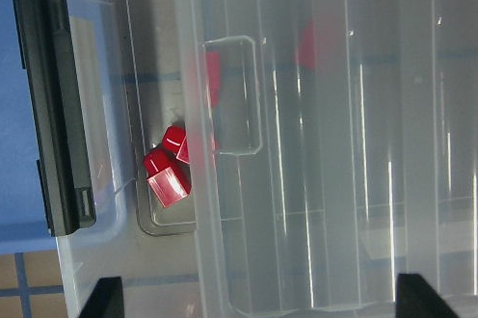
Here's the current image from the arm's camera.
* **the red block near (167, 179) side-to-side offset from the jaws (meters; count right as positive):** -0.073
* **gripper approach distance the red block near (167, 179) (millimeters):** 306
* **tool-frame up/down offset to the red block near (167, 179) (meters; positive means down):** 0.036
